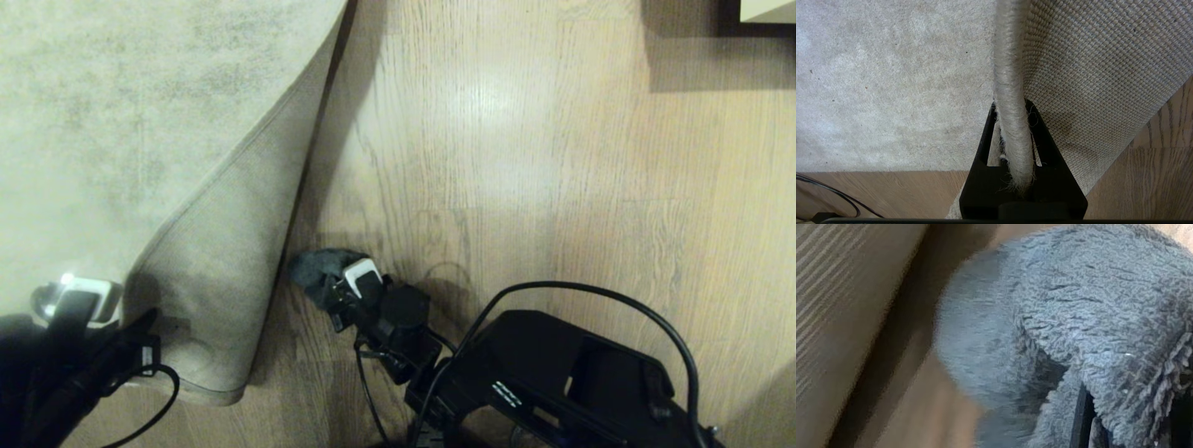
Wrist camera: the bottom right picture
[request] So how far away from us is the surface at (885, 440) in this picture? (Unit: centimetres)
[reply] roughly 27.8 centimetres
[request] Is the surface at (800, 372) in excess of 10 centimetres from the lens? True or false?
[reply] true
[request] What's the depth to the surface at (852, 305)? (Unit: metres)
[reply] roughly 0.201 metres
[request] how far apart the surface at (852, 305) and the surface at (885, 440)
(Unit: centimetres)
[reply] roughly 10.4 centimetres
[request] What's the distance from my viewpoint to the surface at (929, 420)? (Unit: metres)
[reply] roughly 0.255 metres
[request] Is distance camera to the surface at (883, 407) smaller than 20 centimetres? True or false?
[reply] false
